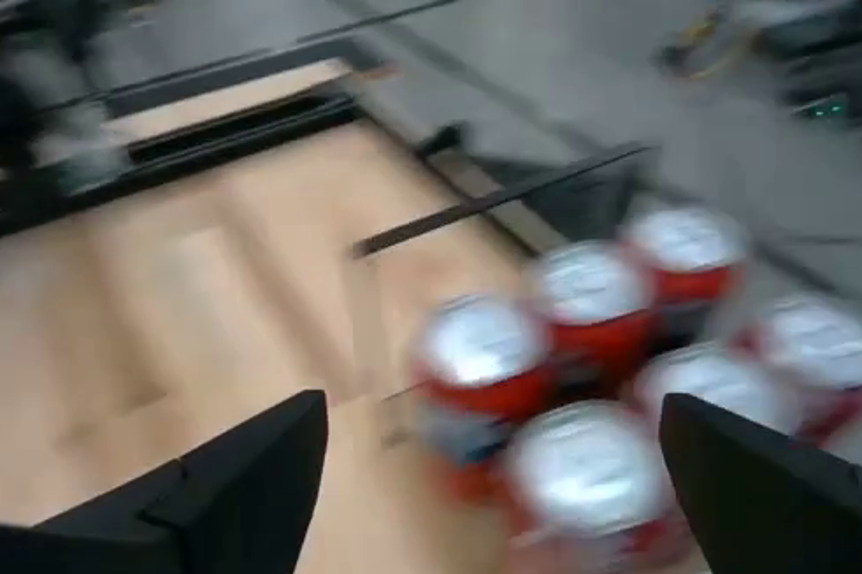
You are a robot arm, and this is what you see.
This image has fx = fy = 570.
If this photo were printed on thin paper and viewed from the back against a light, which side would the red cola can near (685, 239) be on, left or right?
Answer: Left
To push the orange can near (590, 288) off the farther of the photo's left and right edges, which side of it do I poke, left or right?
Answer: Right
